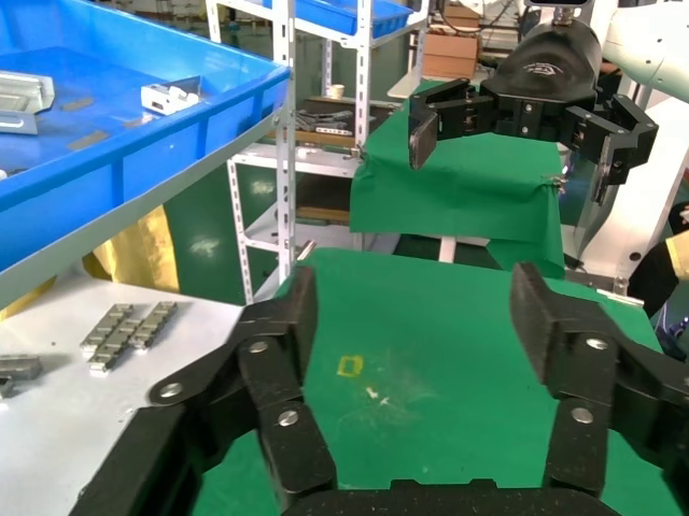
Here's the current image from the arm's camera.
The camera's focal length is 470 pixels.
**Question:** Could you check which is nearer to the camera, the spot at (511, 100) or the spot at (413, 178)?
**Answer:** The spot at (511, 100)

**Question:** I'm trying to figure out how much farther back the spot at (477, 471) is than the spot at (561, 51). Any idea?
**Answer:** 13.7 centimeters

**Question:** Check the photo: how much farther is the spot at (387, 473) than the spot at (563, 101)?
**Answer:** 14.8 centimeters

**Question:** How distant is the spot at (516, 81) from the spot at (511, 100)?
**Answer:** 1.7 centimeters

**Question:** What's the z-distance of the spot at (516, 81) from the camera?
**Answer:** 31.2 centimeters

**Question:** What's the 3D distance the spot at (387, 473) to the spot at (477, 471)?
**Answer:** 8.9 centimeters

